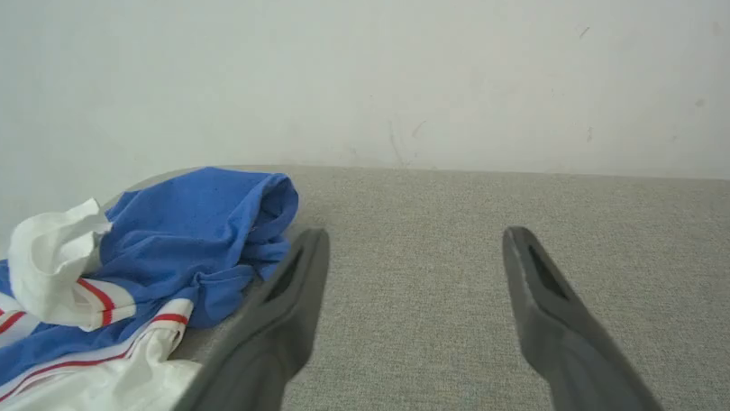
<question>am i right that point column 716, row 397 is further from camera than point column 426, row 255
Return a boolean.</question>
<answer>false</answer>
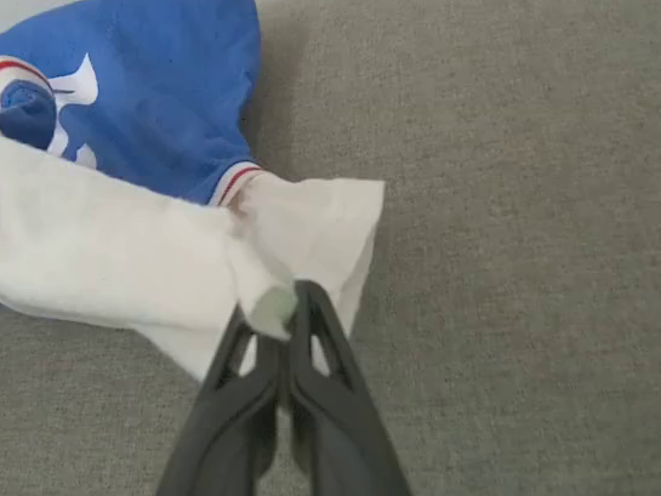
<question>am i right that point column 375, row 77 is further from camera than point column 462, row 304
Return a boolean.</question>
<answer>true</answer>
